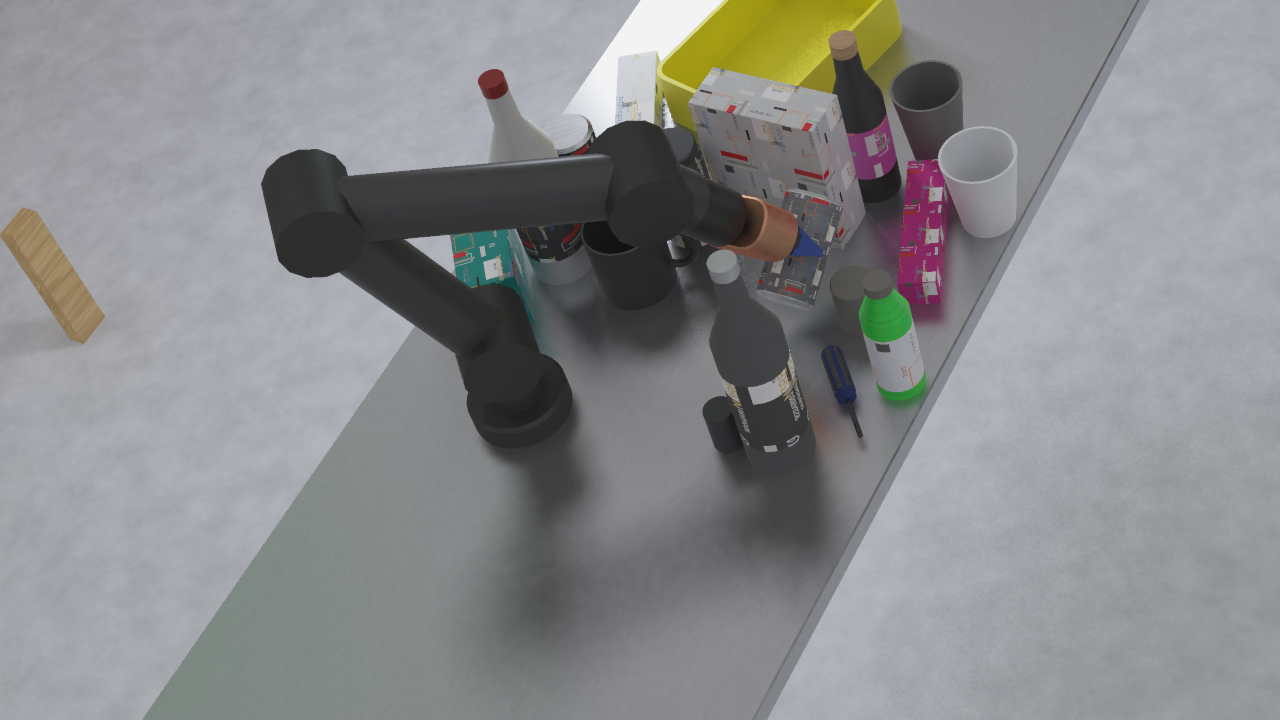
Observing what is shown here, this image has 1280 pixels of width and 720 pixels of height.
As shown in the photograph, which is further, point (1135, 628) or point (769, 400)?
point (1135, 628)

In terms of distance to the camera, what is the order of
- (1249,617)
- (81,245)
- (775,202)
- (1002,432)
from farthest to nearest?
(81,245)
(1002,432)
(1249,617)
(775,202)

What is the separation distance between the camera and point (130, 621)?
363.2 centimetres

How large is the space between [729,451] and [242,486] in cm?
153.8

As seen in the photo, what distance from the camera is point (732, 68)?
2809 millimetres

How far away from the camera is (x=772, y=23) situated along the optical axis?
284.4cm

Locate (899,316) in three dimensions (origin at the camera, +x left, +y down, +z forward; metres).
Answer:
(-0.268, -0.045, 2.329)

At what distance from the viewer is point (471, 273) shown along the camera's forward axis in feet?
8.461

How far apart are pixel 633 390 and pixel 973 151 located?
0.465 metres

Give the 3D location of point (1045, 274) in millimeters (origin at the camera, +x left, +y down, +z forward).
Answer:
(-653, -138, 3628)

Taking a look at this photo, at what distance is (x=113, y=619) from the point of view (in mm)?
3643

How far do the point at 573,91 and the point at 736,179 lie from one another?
5.408 ft

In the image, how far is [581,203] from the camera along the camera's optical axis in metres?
2.250

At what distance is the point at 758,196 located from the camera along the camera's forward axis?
257.9cm

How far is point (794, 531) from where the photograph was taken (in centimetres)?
234.3

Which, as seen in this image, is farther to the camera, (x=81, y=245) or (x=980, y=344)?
(x=81, y=245)

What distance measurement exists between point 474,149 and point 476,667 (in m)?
1.951
